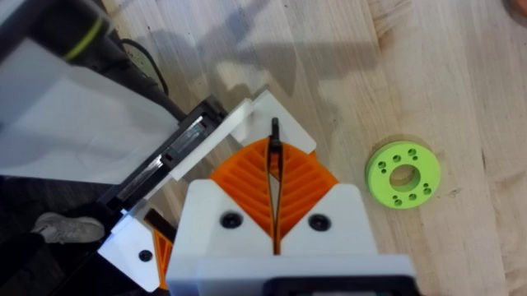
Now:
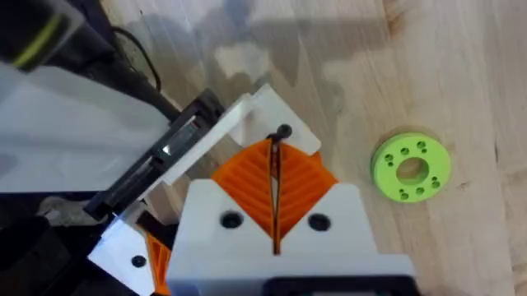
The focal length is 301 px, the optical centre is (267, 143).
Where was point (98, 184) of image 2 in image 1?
[112, 178]
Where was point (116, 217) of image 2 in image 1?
[125, 213]
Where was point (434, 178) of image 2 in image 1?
[425, 185]
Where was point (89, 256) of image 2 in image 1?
[99, 251]
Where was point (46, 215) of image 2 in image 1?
[41, 232]
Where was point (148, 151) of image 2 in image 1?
[158, 149]
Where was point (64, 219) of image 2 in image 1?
[59, 236]
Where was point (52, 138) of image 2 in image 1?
[80, 126]
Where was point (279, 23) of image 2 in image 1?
[277, 38]
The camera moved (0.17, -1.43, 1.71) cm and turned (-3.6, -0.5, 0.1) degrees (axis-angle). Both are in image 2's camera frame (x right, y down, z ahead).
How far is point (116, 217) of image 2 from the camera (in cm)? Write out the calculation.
In image 1: (125, 213)
Lens distortion: small
With the camera's turn undone = (125, 213) rotated by (3.6, 0.5, -0.1) degrees = (130, 193)
Parallax in y = 193 - 217 = -24 px
Pixels from centre = 193 - 143 = 50 px
Depth = (focal length * move down - pixels from centre * move ahead) / parallax = (301 * (-1.43) - 50 * 1.71) / (-24) = (-430.43 - 85.5) / (-24) = -515.93 / (-24) = 21.5 cm
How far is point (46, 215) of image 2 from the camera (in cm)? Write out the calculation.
In image 1: (41, 232)
Lens distortion: small
With the camera's turn undone = (41, 232) rotated by (3.6, 0.5, -0.1) degrees = (49, 212)
Parallax in x = 49 - 46 = 3 px, too small to triangulate
Depth ~ 144.0 cm
